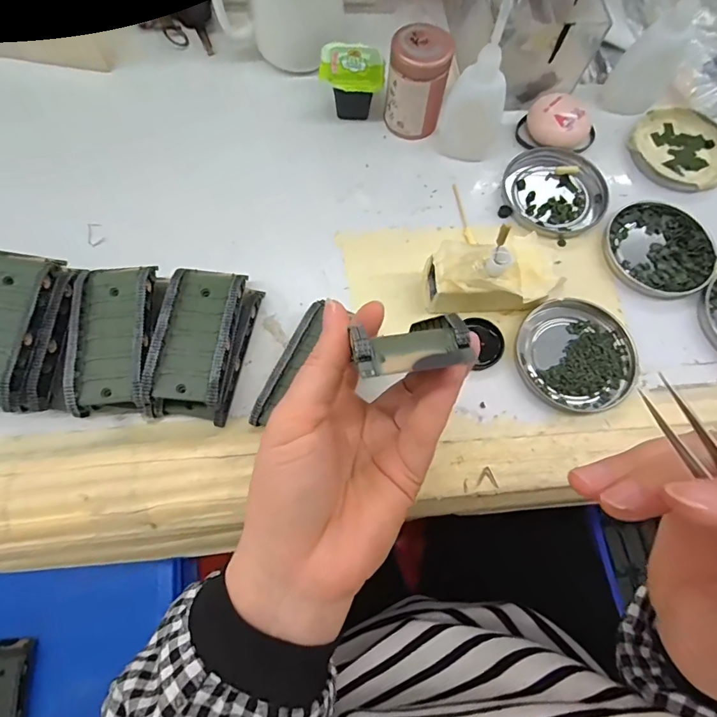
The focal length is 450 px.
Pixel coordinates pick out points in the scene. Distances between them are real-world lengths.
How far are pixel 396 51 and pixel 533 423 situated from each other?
10.77 inches

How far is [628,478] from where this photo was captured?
5.81 inches

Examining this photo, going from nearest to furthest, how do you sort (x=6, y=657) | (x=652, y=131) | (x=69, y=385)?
(x=69, y=385), (x=652, y=131), (x=6, y=657)

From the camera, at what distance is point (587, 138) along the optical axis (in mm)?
369

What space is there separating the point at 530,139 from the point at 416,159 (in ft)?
0.31

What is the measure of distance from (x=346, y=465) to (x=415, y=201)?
0.747 feet

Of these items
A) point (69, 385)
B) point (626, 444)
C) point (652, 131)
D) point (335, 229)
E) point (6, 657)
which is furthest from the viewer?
point (6, 657)

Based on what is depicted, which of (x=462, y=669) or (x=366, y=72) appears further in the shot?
(x=366, y=72)

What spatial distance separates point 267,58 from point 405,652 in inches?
18.79

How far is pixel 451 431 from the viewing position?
289 millimetres

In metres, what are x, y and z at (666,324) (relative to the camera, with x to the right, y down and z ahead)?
(0.220, -0.024, 0.318)

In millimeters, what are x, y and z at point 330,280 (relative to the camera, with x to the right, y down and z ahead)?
(-20, -57, 324)

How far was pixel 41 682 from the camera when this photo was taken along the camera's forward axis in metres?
0.45

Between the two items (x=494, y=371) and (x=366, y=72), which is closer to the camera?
(x=494, y=371)

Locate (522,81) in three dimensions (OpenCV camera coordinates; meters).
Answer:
(0.134, -0.227, 0.367)

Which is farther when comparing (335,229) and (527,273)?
(335,229)

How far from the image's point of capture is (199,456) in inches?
10.90

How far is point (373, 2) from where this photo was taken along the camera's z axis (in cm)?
41.6

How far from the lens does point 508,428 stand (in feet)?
0.95

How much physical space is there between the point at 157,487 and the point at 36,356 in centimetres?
10.7

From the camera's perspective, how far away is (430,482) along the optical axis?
0.28 metres

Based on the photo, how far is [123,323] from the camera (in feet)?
0.92

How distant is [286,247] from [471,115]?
0.551ft
